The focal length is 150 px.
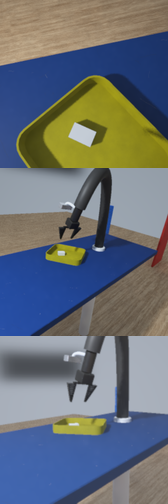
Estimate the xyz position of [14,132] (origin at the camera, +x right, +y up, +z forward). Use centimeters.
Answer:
(-12.7, -8.9, 25.3)

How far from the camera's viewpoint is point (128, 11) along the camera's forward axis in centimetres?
136.7

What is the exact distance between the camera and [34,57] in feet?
3.93

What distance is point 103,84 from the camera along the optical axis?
10.94 inches

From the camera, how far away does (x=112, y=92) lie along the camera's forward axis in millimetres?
271

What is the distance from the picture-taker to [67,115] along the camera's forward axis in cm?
26.5

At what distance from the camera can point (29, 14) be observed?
1.34 meters

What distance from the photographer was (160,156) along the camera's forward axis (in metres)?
0.25

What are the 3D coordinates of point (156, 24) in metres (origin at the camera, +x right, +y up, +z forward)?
(0.566, 0.454, 1.325)

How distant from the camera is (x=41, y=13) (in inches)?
53.01

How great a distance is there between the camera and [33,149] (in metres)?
0.24
